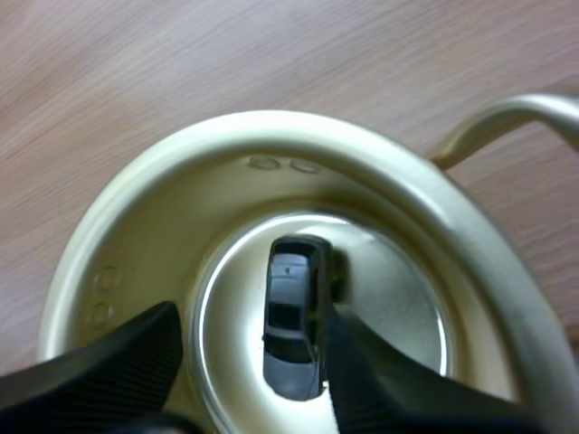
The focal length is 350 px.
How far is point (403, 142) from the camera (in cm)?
15.2
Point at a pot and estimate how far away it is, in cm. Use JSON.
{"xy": [506, 118], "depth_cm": 13.7}
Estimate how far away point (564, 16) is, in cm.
13.3
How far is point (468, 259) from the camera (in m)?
0.079
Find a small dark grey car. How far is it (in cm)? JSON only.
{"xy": [295, 330], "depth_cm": 12.1}
